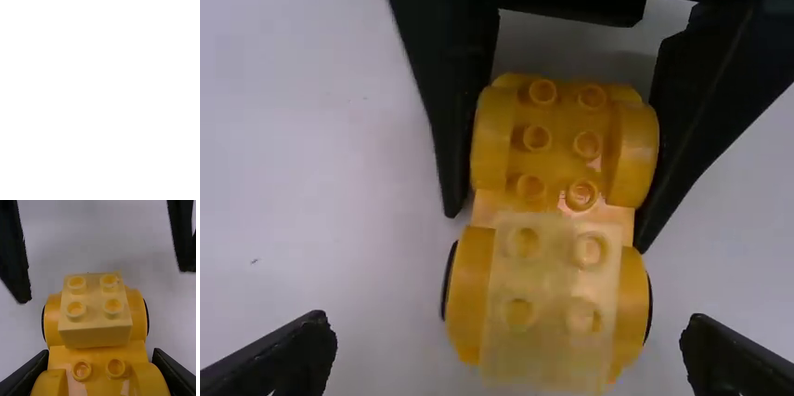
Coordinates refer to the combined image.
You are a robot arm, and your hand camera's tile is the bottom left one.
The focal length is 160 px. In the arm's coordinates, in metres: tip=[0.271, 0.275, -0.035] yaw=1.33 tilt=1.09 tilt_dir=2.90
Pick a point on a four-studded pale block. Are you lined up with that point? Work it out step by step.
Four-studded pale block: at (95, 310)
Spot straight below the gripper: (102, 358)
Error right in the image ~ -0.003 m
Error up in the image ~ 0.013 m
Image right, in the arm's axes = (cos(yaw), sin(yaw)) = (cos(1.33), sin(1.33)) = (0.238, 0.971)
Image up, in the arm's axes = (-sin(yaw), cos(yaw)) = (-0.971, 0.238)
Move = error right * image right + error up * image up = -0.003 * (0.238, 0.971) + 0.013 * (-0.971, 0.238) = (-0.013, 0.000) m
Goal = tip + move = (0.271, 0.275) + (-0.013, 0.000) = (0.258, 0.275) m
Length of the move = sqrt((-0.013)**2 + 0.000**2) = 0.013 m
Lined up (within 0.02 m)? 0.013 < 0.02, so yes
